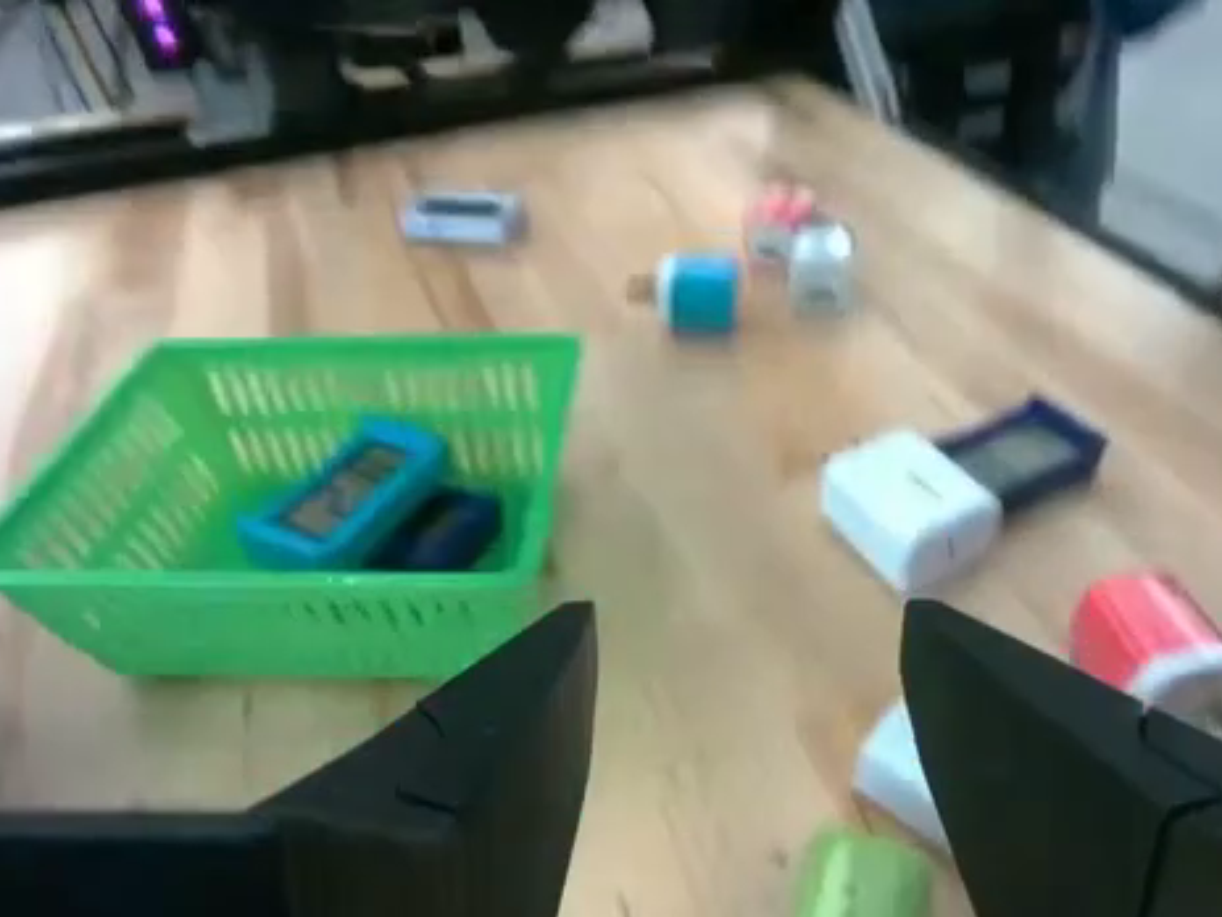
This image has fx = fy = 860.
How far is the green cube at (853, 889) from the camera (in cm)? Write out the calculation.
True span: about 2.7 cm
Edges: (796, 889), (928, 889)
Span in the image = 928 - 796 = 132 px
Distance = focal length * true span / span in the image = 860 * 2.7 / 132 = 17.6 cm
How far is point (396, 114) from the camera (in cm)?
57.7
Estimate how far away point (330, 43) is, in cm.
55.2
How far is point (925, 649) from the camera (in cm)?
9.8
